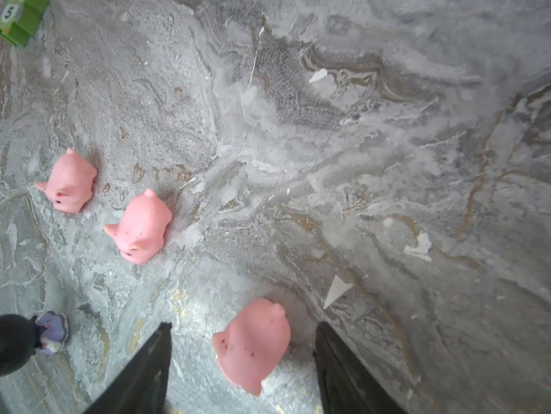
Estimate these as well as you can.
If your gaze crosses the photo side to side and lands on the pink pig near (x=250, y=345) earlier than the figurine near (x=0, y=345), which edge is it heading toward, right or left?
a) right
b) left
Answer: b)
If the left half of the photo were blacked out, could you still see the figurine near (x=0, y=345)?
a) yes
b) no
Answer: b)
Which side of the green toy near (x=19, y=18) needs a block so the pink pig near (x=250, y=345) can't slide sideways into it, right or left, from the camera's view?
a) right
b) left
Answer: a)
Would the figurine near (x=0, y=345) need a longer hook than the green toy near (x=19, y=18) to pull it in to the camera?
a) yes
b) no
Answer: b)
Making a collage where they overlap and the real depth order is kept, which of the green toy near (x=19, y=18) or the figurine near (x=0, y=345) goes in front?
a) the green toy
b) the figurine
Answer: b)
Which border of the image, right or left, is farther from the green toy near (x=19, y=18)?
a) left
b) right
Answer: b)
